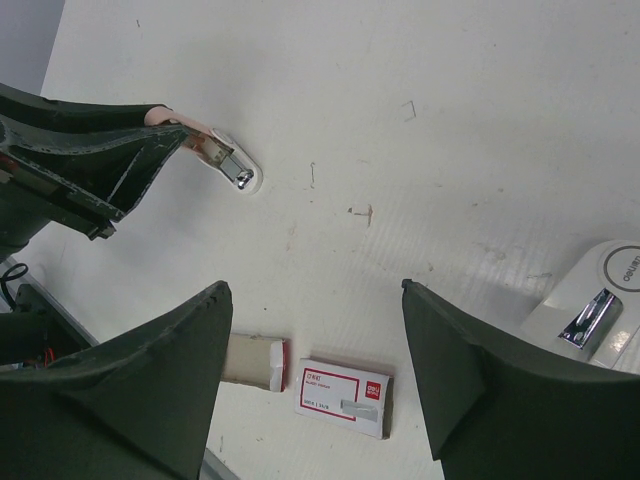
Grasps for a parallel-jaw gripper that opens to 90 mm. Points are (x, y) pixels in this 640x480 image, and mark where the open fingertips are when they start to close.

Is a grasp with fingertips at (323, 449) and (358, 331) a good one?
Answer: Yes

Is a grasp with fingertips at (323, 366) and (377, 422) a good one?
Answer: No

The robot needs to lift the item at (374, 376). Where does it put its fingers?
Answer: [[340, 437], [348, 348]]

